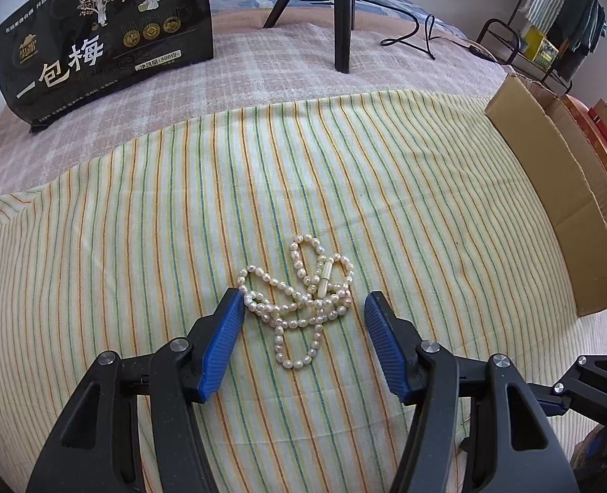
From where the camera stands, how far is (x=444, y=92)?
0.695ft

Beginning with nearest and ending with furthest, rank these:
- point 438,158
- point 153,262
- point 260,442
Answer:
point 260,442 < point 153,262 < point 438,158

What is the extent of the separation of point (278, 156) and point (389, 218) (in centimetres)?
7.5

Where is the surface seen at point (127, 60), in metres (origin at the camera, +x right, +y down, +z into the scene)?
(-0.160, -0.164, 0.146)

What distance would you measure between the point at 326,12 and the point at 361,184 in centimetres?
34.3

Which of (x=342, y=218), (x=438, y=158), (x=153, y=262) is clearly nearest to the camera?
(x=153, y=262)

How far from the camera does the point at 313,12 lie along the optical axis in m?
0.267

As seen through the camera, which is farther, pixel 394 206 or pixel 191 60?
pixel 191 60

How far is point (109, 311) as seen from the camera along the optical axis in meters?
0.101

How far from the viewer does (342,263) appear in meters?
0.128

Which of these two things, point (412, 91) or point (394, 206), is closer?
point (394, 206)

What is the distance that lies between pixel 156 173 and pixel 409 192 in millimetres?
155

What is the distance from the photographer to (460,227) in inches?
5.71

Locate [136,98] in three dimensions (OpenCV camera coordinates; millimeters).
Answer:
(-143, -123, 160)

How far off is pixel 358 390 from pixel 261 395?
0.044 m

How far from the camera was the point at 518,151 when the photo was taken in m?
0.180

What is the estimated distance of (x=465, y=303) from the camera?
0.414 ft

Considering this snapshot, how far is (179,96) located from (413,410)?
261mm

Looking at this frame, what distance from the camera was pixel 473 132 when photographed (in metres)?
0.186

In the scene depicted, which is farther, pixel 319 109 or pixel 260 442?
pixel 319 109

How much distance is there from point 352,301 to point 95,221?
0.496 ft

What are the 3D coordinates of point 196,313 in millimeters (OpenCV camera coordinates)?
(-49, 32, 110)

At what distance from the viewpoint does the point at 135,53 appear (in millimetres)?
146
